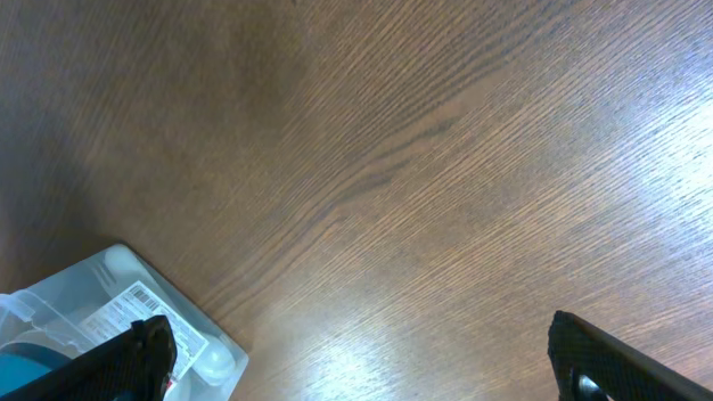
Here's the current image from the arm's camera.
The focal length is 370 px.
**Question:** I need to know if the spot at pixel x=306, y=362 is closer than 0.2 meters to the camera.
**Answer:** No

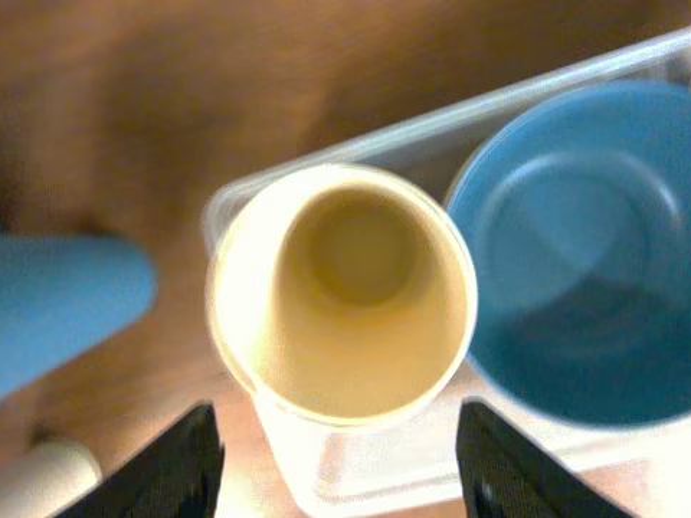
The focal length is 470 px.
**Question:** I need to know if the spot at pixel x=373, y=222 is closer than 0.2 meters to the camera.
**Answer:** No

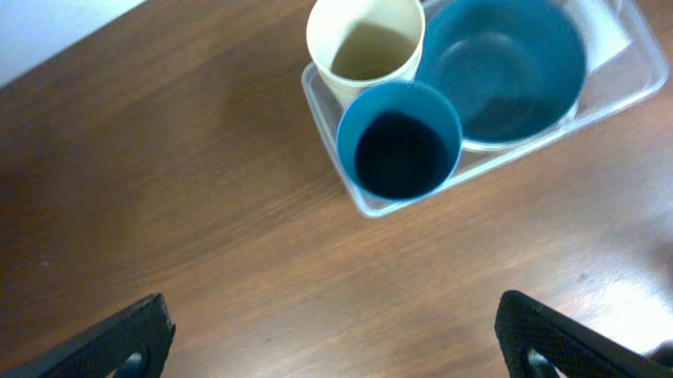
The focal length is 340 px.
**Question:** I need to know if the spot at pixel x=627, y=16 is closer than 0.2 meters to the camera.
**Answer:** No

